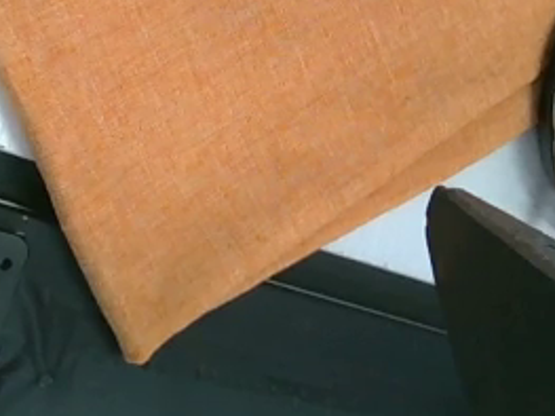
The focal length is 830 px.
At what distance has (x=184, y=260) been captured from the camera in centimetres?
43.0

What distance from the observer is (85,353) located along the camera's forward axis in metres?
0.423

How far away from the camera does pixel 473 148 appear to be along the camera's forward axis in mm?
538

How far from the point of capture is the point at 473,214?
0.128 m

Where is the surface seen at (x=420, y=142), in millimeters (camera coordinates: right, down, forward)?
(85, -41, 508)

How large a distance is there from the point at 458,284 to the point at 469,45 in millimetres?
414

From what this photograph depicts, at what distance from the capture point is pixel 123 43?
395 millimetres

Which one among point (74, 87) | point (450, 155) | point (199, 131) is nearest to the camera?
point (74, 87)

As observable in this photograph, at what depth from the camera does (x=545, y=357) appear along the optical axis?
105 mm

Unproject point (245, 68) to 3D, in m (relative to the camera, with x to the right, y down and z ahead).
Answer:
(-0.017, -0.075, 0.438)

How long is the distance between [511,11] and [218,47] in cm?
21.6

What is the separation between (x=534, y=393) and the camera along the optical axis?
0.109 meters

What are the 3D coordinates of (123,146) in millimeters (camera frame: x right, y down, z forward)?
(-76, -30, 403)

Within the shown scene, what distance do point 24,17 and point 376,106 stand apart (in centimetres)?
21.9

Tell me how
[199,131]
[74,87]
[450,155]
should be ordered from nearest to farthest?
[74,87] → [199,131] → [450,155]

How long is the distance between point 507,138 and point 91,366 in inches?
11.92

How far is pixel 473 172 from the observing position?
0.558 meters

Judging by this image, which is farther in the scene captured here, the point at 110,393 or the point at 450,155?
the point at 450,155

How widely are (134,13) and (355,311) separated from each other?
0.766ft

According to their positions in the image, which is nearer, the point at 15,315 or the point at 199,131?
the point at 15,315

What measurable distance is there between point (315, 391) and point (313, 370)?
14mm

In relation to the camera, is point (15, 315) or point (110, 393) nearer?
point (15, 315)

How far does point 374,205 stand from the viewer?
19.70 inches
